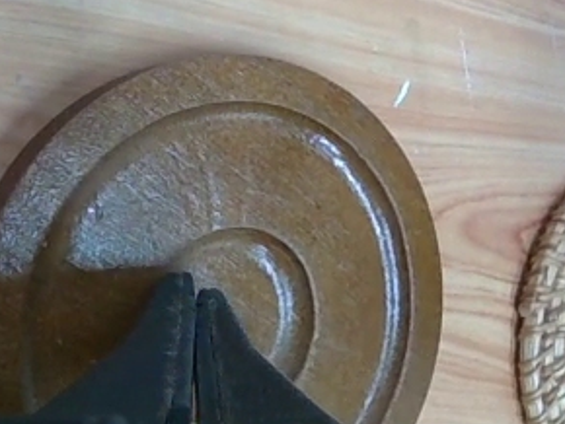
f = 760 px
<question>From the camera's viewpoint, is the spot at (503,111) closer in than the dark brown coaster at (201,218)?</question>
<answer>no</answer>
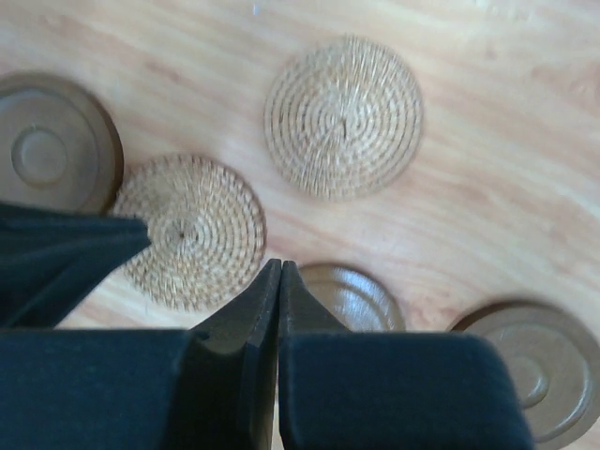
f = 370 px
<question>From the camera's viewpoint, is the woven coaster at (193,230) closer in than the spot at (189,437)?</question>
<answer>no</answer>
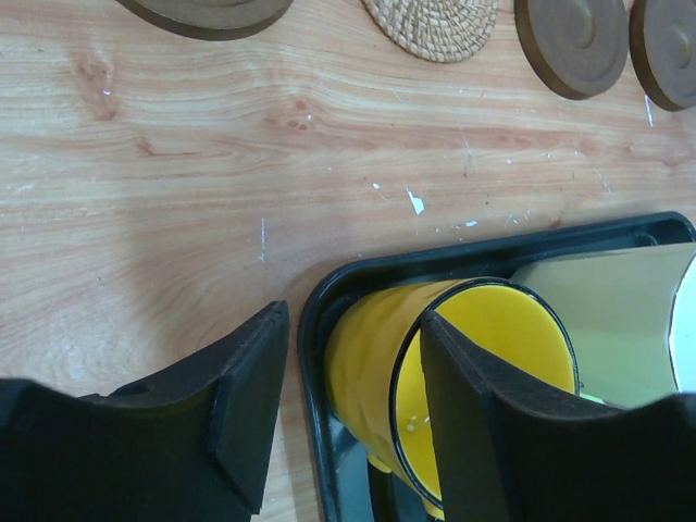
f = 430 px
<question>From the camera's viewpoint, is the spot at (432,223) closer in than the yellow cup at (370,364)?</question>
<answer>no</answer>
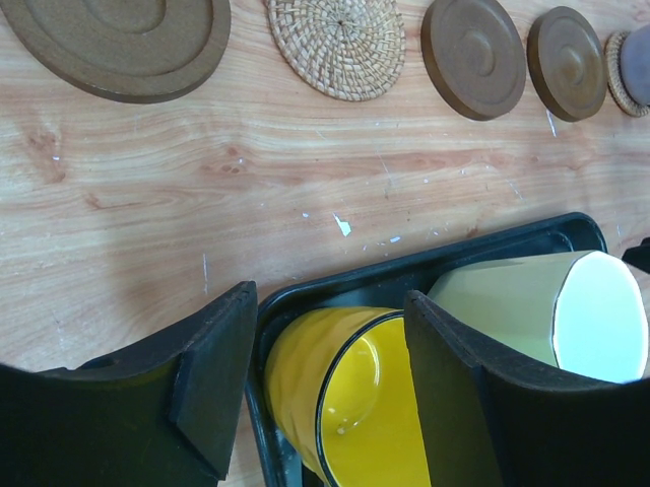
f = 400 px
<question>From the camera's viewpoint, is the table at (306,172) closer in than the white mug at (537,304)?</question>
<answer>no</answer>
